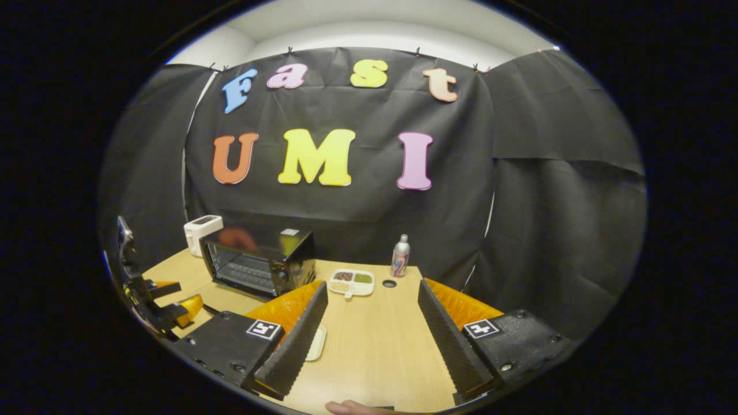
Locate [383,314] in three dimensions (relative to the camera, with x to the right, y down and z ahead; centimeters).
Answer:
(3.9, 33.8, 46.0)

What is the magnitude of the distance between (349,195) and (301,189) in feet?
0.76

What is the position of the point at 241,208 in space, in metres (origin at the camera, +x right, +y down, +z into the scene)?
(-0.635, -0.014, 0.766)

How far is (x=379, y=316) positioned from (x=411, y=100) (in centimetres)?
99.7

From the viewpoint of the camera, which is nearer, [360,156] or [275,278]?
[275,278]

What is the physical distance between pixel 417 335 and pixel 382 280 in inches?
12.18

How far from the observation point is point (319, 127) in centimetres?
76.3

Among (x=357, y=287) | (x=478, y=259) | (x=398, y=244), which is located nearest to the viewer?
(x=357, y=287)

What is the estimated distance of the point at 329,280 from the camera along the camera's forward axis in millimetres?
623

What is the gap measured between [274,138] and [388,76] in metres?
0.68

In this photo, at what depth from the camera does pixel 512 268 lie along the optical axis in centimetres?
58.1

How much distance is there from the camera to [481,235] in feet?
2.71

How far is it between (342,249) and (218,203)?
71.1 centimetres

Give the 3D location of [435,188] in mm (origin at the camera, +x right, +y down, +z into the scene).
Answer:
(301, -120, 802)

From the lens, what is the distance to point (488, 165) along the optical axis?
0.76 m

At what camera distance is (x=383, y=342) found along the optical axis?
0.35 m

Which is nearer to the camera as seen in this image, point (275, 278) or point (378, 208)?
point (275, 278)

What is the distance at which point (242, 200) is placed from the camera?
0.76m

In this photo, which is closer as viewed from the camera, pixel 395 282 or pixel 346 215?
pixel 395 282

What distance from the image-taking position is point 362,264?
2.580 feet

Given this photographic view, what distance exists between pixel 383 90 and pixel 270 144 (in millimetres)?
627

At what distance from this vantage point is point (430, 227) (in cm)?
83.4

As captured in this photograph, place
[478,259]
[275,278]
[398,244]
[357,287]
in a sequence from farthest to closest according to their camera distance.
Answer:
[478,259]
[398,244]
[357,287]
[275,278]
